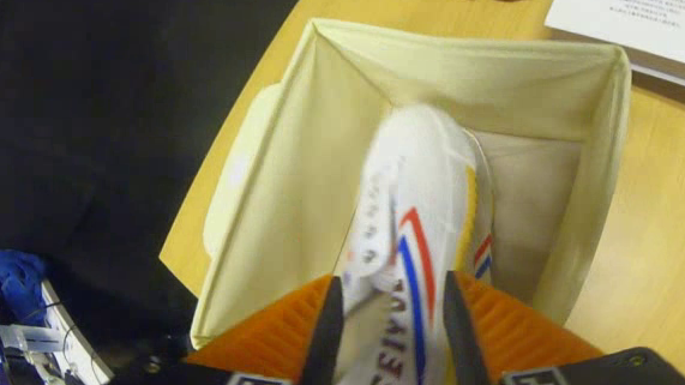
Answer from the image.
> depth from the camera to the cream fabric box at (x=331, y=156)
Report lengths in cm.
30.9 cm
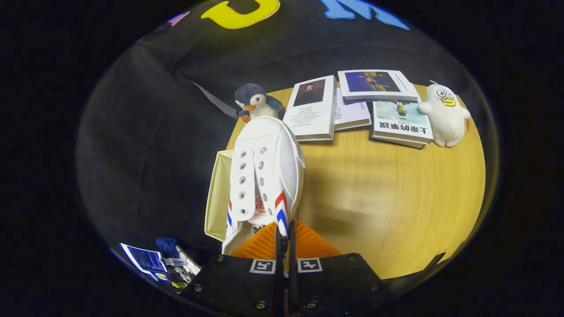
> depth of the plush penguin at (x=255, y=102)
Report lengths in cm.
40.4 cm
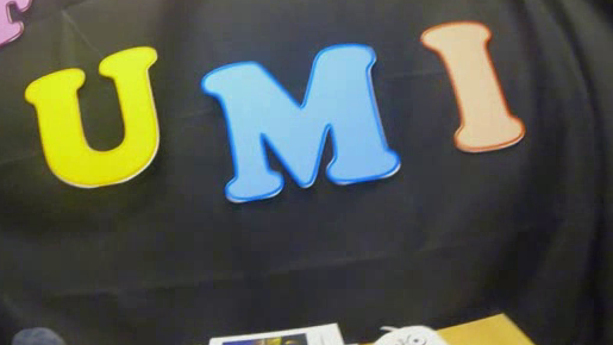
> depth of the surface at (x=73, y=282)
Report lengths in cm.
78.6 cm
